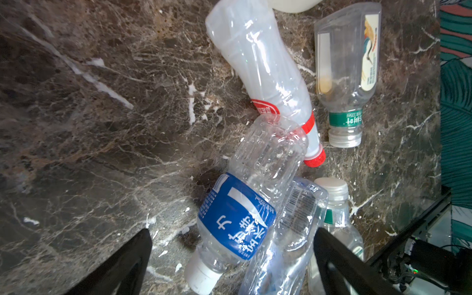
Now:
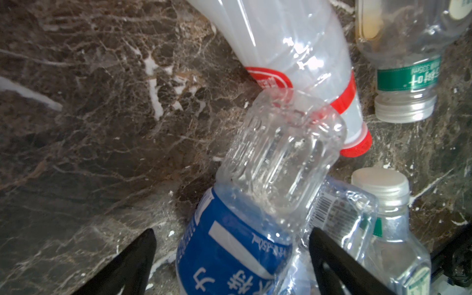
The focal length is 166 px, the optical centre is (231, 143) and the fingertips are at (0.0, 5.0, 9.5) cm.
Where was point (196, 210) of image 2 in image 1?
[214, 186]
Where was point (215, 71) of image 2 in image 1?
[230, 98]
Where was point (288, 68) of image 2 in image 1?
[278, 103]
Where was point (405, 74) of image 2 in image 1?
[344, 116]
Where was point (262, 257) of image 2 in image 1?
[260, 209]
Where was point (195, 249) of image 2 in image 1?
[217, 205]
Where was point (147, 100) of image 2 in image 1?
[186, 110]
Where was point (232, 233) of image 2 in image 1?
[243, 193]
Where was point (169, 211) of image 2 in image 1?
[188, 191]
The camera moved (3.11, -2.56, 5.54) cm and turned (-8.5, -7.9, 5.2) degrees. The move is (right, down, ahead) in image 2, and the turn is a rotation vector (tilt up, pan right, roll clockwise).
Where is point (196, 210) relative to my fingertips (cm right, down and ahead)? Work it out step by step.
Same point in image 1: (214, 186)
Lens distortion: small
Without the rotation = (214, 186) rotated by (8.5, 7.9, -5.2) degrees = (240, 161)
Parallax in y = 161 − 210 = -49 px
Pixels from centre = 161 − 143 = 18 px
Depth = (focal length × move down − pixels from centre × move ahead) / parallax = (166 × (-2.56) − 18 × 5.54) / (-49) = (-424.96 − 99.72) / (-49) = -524.68 / (-49) = 10.7 cm
Right of the camera ≈ -2.3 cm
Down from the camera ≈ 4.1 cm
From the fingertips = (right, down, depth) − fingertips = (-2.3, 4.1, 10.7) − (0.0, 5.0, 9.5) = (-2.3, -0.9, 1.2) cm
Between the fingers? maybe
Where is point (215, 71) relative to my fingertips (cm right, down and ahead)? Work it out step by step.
Same point in image 1: (230, 98)
Lens distortion: small
Without the rotation = (230, 98) rotated by (8.5, 7.9, -5.2) degrees = (248, 69)
Parallax in x = 248 − 215 = 33 px
Pixels from centre = 248 − 231 = 17 px
Depth = (focal length × move right − pixels from centre × move ahead) / parallax = (166 × 3.11 − 17 × 5.54) / 33 = (516.26 − 94.18) / 33 = 422.08 / 33 = 12.8 cm
Right of the camera ≈ -1.3 cm
Down from the camera ≈ -5.2 cm
From the fingertips = (right, down, depth) − fingertips = (-1.3, -5.2, 12.8) − (0.0, 5.0, 9.5) = (-1.3, -10.2, 3.3) cm
Between the fingers? no
